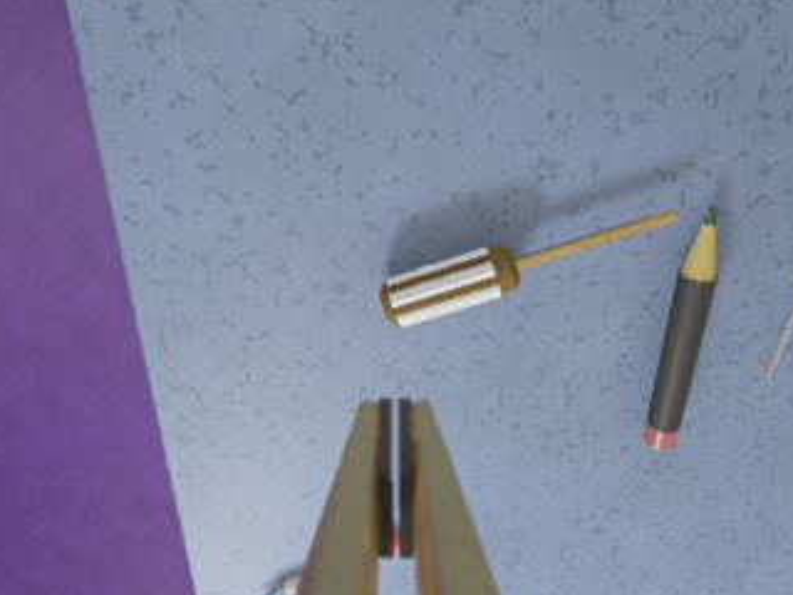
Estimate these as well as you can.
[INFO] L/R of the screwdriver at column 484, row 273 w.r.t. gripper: right
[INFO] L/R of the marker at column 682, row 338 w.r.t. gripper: right
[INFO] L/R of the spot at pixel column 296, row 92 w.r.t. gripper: left
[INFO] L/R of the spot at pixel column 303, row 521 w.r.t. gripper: left
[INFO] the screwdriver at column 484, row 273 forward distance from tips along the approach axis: 16.9 cm
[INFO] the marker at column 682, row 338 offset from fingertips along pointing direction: 17.7 cm
